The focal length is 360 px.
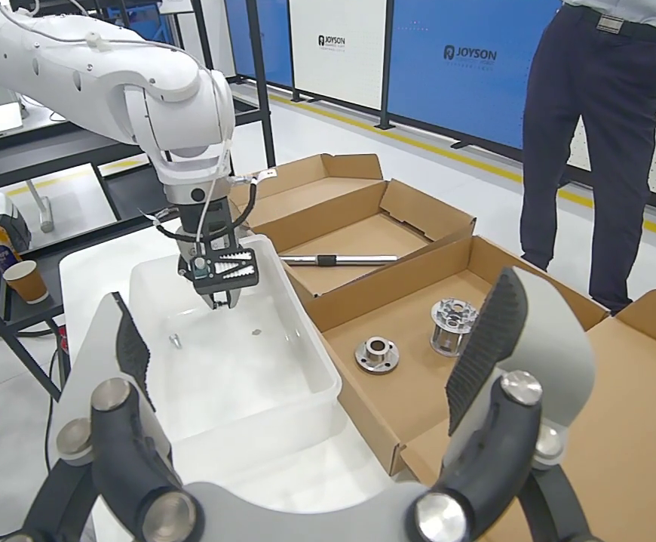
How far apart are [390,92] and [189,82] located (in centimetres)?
271.1

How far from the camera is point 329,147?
2643mm

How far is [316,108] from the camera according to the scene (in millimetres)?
3507

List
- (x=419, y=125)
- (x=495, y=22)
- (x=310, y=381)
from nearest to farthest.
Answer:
(x=310, y=381)
(x=495, y=22)
(x=419, y=125)

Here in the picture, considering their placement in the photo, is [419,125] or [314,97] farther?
[314,97]

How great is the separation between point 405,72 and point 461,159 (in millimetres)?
778

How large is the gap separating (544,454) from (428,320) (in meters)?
0.45

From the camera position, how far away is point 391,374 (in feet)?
1.50

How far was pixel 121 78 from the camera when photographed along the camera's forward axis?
32.4 centimetres

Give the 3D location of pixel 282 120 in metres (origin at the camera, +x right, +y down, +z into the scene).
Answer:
(-0.429, -1.351, 3.235)

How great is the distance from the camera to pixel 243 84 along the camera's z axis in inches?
154.46

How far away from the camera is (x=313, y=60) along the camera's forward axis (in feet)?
10.47

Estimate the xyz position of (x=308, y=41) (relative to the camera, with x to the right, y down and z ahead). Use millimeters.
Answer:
(-191, -2075, 3152)

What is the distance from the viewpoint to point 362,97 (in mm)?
2924

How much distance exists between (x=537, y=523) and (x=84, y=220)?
2.28 metres

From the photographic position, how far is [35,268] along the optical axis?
0.89 meters

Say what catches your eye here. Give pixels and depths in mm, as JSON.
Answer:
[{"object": "bin", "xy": [310, 341], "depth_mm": 386}]

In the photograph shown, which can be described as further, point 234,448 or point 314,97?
point 314,97
